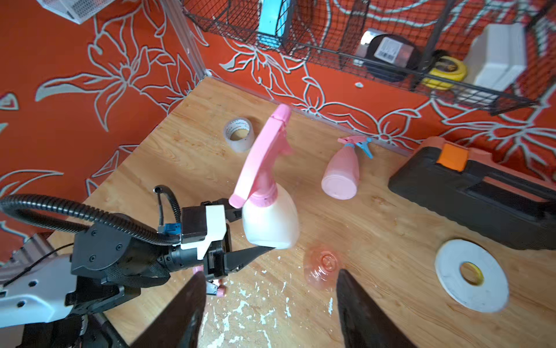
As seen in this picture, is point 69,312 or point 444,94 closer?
point 69,312

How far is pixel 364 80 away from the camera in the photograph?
486mm

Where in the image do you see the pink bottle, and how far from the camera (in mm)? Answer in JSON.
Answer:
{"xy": [341, 174], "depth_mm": 445}

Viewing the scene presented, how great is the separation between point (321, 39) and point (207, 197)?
0.485 m

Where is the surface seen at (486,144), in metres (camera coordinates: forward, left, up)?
(0.442, -0.488, 0.054)

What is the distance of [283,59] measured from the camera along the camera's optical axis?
57.5 cm

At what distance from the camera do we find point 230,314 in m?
0.423

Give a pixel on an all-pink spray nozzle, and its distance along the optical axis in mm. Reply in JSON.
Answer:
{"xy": [265, 157], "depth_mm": 157}

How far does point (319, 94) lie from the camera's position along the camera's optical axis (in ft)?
1.952

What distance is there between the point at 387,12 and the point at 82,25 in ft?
2.334

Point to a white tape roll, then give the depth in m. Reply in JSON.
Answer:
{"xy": [470, 278], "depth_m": 0.401}

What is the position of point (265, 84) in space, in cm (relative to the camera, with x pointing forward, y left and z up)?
(68.9, 2.2, 28.1)

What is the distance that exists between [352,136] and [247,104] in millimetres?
373

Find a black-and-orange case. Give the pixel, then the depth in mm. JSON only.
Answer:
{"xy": [469, 186], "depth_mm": 333}

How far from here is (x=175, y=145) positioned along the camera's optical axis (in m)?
0.659

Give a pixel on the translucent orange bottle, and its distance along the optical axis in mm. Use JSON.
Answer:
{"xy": [327, 266], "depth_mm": 443}

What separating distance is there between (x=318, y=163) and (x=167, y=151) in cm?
49.6

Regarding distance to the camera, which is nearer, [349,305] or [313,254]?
[349,305]

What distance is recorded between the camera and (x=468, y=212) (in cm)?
38.3

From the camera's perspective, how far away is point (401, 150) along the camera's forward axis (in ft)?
1.847

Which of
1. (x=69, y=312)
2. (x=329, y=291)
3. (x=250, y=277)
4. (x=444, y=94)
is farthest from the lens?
(x=250, y=277)

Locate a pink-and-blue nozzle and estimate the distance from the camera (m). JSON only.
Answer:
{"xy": [358, 143], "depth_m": 0.559}

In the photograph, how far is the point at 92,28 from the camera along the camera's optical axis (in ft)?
1.668
